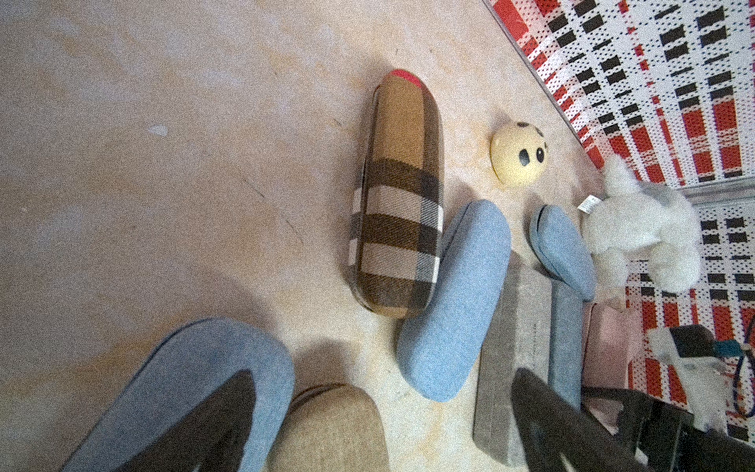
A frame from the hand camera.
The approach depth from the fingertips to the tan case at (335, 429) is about 12 millimeters.
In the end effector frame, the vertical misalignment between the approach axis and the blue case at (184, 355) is 4 millimeters up.
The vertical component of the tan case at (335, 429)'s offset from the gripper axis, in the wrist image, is 49 millimeters down.
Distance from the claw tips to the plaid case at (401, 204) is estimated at 93 millimeters.
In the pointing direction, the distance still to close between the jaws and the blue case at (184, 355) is 8 millimeters.
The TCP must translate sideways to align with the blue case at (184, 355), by 74 millimeters left.
